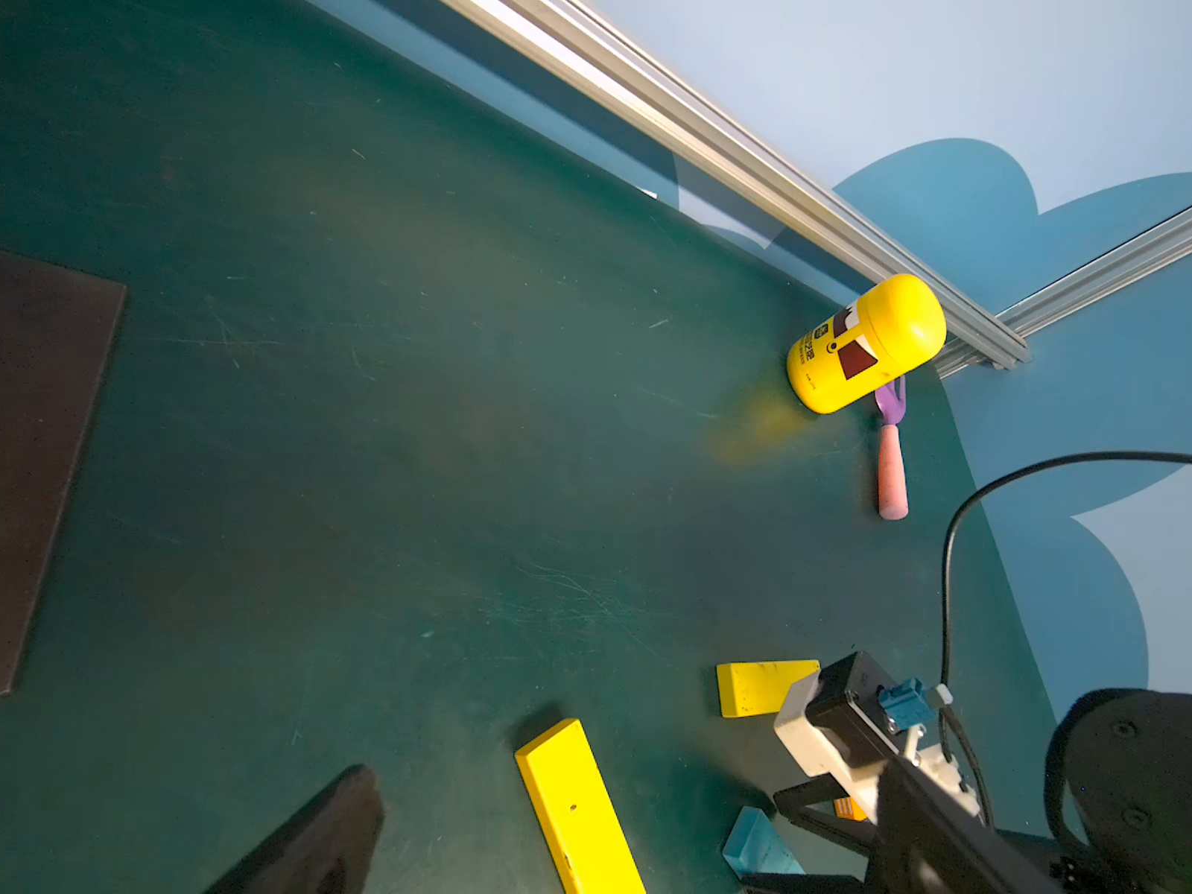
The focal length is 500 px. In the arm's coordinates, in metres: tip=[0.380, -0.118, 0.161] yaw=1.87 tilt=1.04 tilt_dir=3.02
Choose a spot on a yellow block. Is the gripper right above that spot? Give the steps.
Yellow block: at (585, 836)
Where the gripper would land: (422, 740)
Offset right in the image ≈ 0.071 m
Offset up in the image ≈ -0.037 m
Image right, in the arm's axes = (cos(yaw), sin(yaw)) = (cos(1.87), sin(1.87)) = (-0.295, 0.956)
Image up, in the arm's axes = (-sin(yaw), cos(yaw)) = (-0.956, -0.295)
Move = offset right × image right + offset up × image up = 0.071 × (-0.295, 0.956) + (-0.037) × (-0.956, -0.295) = (0.014, 0.079) m
New position = tip + move = (0.380, -0.118) + (0.014, 0.079) = (0.394, -0.039) m
Length of the move = √(0.014² + 0.079²) = 0.080 m
Lined up (within 0.02 m)? 0.080 ≥ 0.02, so no
